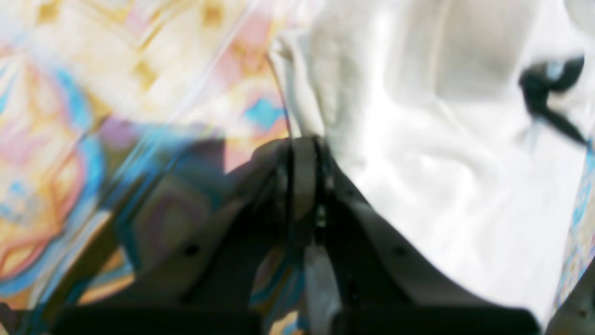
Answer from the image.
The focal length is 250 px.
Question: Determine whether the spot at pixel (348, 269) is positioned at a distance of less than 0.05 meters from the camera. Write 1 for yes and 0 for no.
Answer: 0

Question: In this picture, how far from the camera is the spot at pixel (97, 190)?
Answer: about 0.093 meters

